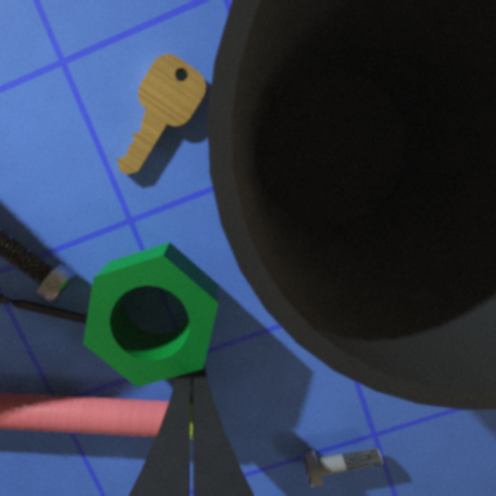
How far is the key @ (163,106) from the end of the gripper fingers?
94 millimeters
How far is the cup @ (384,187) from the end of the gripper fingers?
92 millimeters
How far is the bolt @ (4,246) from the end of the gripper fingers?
79 millimeters
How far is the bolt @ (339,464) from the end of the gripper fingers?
63 millimeters
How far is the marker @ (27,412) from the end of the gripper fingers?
59 millimeters
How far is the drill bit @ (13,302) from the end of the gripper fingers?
69 millimeters
